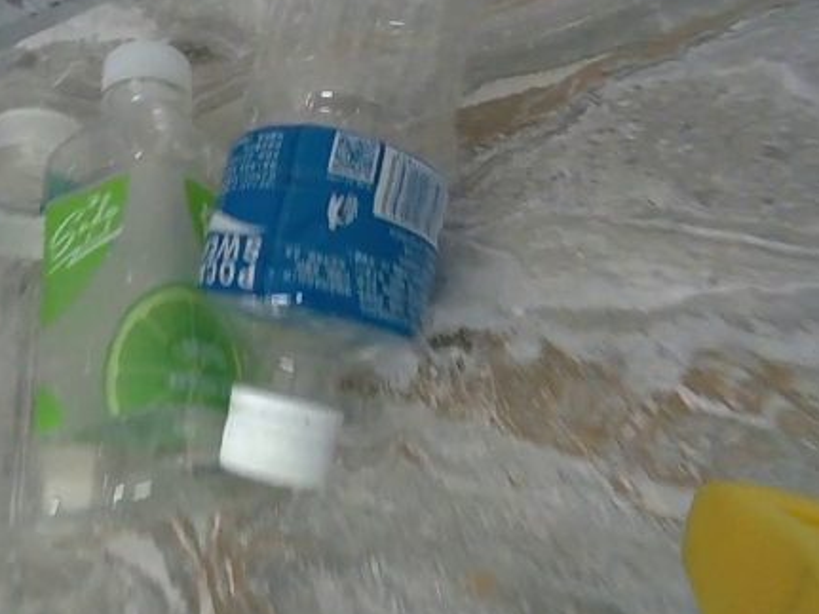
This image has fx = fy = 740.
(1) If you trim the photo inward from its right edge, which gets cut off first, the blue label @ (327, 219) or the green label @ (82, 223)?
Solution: The blue label.
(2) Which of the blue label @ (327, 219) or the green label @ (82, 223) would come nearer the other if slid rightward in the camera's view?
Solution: The green label.
